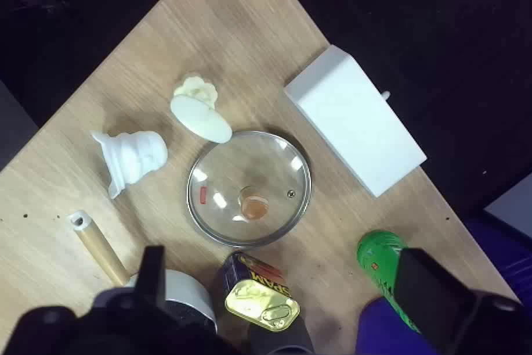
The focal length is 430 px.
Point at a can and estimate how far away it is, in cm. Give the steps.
Pixel: (259, 301)
Edges: (246, 320), (271, 266)
Apparent span = sqrt((271 - 246)**2 + (320 - 266)**2) = 60 px
True span ~ 8.5 cm
Distance from the camera = focal length * true span / apparent span = 430 * 8.5 / 60 = 60.9 cm
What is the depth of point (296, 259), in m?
0.63
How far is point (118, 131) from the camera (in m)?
0.53
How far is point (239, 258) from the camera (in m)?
0.59
